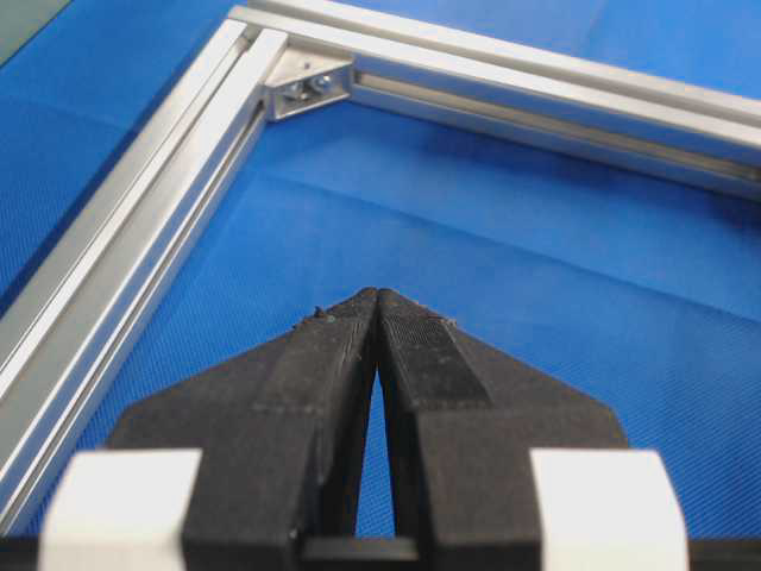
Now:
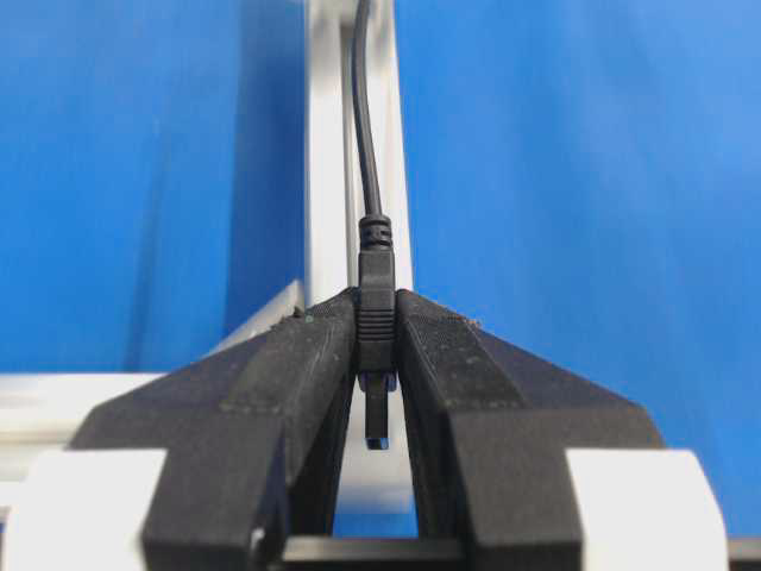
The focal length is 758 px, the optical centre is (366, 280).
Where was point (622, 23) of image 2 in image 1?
out of view
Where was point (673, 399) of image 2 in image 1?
out of view
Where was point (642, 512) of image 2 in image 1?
on the gripper
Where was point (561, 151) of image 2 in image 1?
out of view
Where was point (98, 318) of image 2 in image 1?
out of view
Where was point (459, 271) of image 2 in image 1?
out of view
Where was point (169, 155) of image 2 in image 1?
out of view
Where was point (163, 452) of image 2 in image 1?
on the gripper
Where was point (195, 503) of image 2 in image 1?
on the gripper
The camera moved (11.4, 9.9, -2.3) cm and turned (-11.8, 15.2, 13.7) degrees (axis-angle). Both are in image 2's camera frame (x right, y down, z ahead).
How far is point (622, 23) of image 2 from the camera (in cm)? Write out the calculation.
In image 1: out of view, so can't triangulate
Estimated depth ≈ 31.6 cm
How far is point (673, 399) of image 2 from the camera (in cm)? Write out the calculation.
In image 1: out of view, so can't triangulate
Estimated depth ≈ 24.2 cm
